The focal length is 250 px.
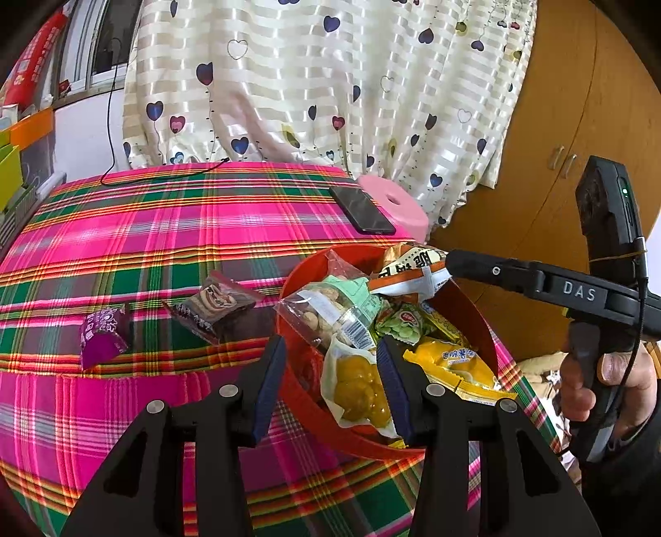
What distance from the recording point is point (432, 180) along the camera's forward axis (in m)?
0.808

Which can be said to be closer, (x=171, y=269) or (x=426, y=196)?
(x=171, y=269)

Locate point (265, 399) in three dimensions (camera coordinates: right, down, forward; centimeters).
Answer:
(-2.2, 4.3, 8.0)

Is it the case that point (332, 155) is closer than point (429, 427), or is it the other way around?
point (429, 427)

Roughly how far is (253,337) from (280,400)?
0.212 feet

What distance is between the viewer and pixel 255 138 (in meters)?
0.551

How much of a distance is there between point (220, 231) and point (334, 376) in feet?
0.839

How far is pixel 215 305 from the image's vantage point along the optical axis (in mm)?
212

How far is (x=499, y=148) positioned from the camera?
0.718 meters

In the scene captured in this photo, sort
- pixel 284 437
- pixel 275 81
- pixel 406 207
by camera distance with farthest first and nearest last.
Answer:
1. pixel 406 207
2. pixel 275 81
3. pixel 284 437

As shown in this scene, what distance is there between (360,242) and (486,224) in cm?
76.8

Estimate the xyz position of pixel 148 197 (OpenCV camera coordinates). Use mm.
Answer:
(-316, -140, 346)

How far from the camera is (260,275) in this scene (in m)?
0.283

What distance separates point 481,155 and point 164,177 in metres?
0.995

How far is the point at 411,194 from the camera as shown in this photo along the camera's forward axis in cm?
87.4

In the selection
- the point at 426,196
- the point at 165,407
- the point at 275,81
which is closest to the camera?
the point at 165,407

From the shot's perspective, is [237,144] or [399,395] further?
[237,144]

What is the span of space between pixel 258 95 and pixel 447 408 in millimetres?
631

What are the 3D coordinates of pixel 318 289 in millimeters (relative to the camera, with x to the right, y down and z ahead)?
(-8, 10, 201)

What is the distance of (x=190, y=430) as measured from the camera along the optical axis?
0.201 ft

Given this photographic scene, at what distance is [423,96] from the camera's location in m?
0.585

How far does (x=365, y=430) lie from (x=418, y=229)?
1.984ft

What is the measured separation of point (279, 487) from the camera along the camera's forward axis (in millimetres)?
134
